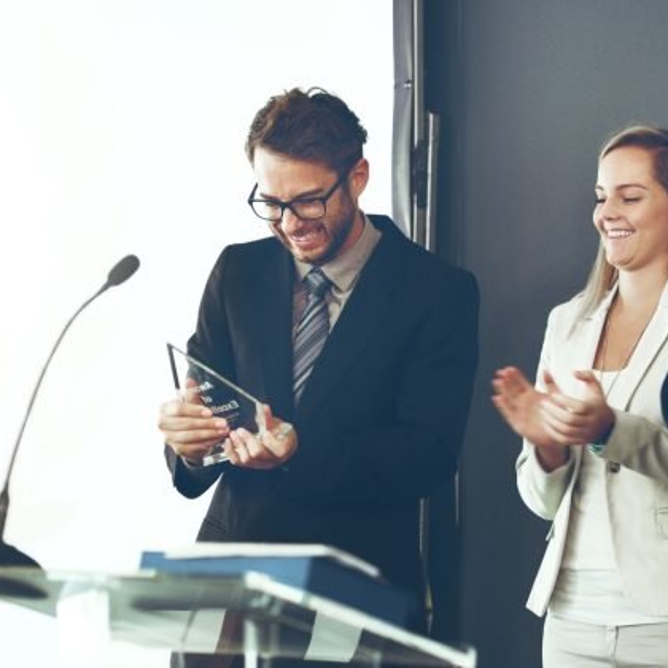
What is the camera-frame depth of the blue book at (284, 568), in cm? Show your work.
Edges: (141, 553), (413, 613)
True size across the view ≈ 35.1 cm
Size in the image = √((413 - 141)² + (613 - 553)²) = 279 px
Focal length ≈ 1430 px
Distance = focal length · true size / size in the image = 1430 · 35.1 / 279 = 179.9 cm
